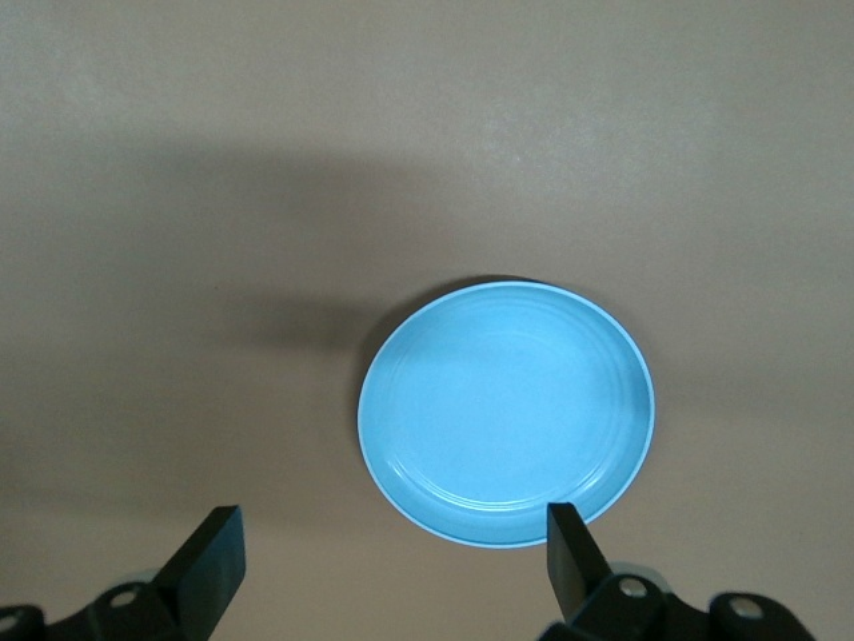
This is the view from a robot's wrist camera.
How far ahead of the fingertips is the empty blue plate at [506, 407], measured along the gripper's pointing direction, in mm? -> Estimated 195 millimeters.
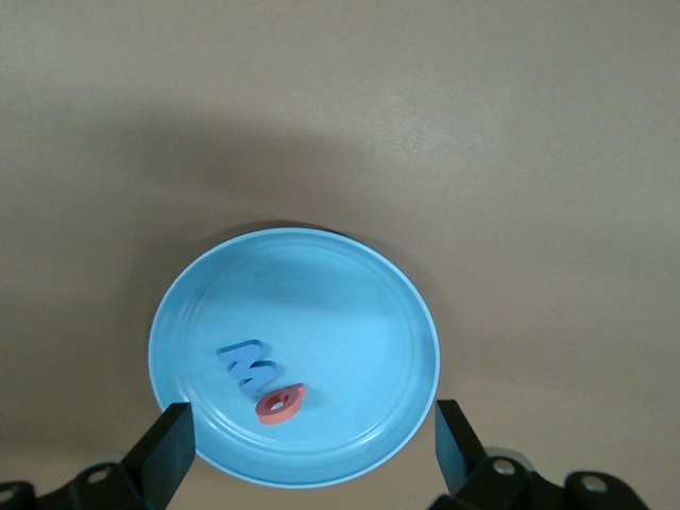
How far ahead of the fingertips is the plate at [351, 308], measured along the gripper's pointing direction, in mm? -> Estimated 126 millimeters.
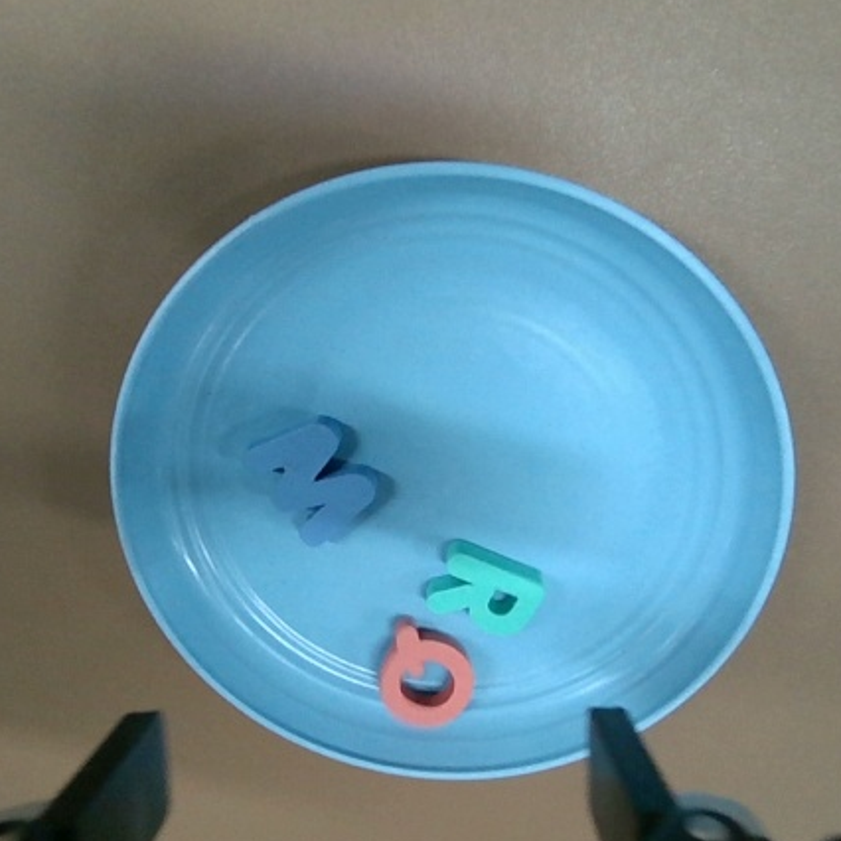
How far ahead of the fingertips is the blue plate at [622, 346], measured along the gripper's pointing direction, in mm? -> Estimated 64 millimeters.
